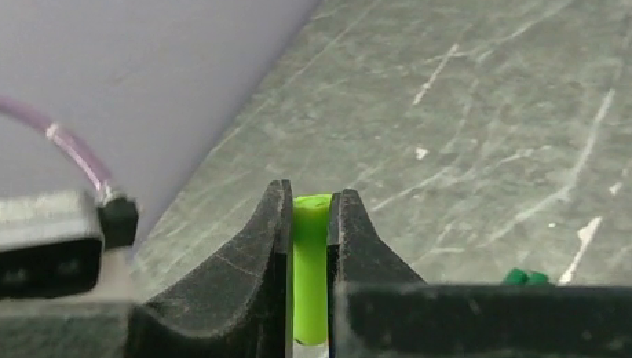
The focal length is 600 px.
Which one is farther, camera-wise: point column 36, row 137 or point column 561, row 338? Reply in plain English.

Point column 36, row 137 is further.

How much is the distance from point column 307, row 99 to point column 36, row 137? Reply in plain English.

About 311 mm, straight-line.

Kindly provide the distance between point column 240, row 271 and point column 463, row 24. Reply in plain English.

575 mm or so.

